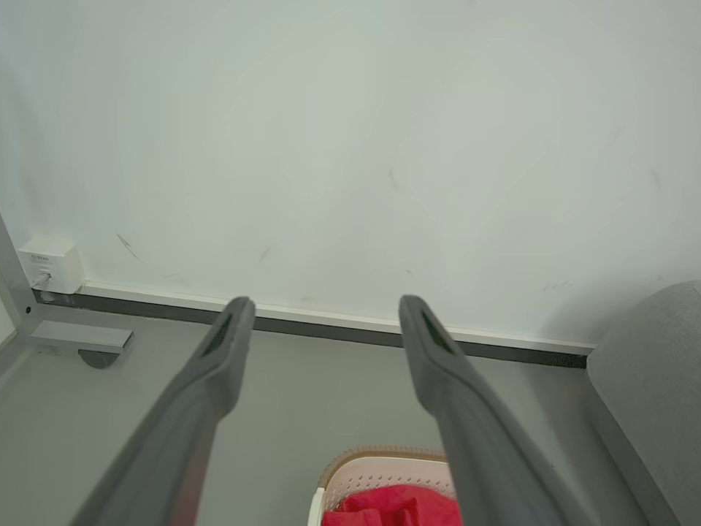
Work out how far the spot at pixel column 410, row 170 is from the camera's viewpoint.
A: 23.6 inches
B: 13.8 inches
A
please estimate depth for the spot at pixel column 40, row 143
A: 21.5 inches
B: 12.4 inches
A
What's the distance to the spot at pixel column 606, row 33 from the camera position?
A: 30.8 inches
B: 20.0 inches
B
What is the depth value of the spot at pixel column 607, row 21?
A: 7.5 inches
B: 4.6 inches
C: 19.6 inches
D: 12.1 inches
C
